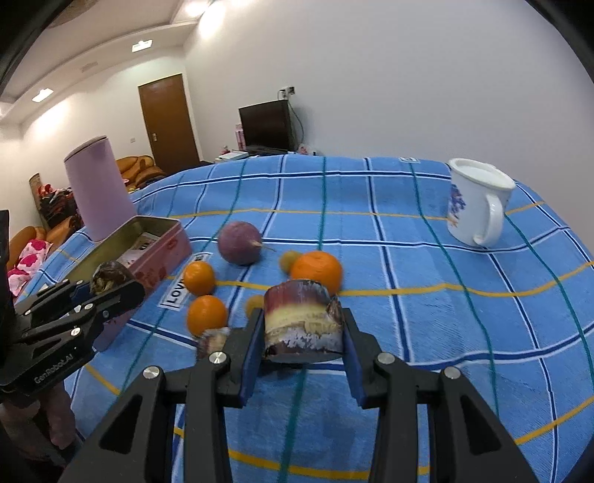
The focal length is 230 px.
[request] Quick one: depth of the surface at [328, 95], in centimetres? Round it.
[reply] 130
[request] Answer this for the image: the surface at [110, 324] closer to the camera than the surface at [306, 158]? Yes or no?
[reply] Yes.
[request] Depth to the surface at [199, 289], please. I need it in centimetres. Round it.
[reply] 22
[request] How far is the surface at [251, 187] from where the picture was taken, in centimetres? Round it.
[reply] 39
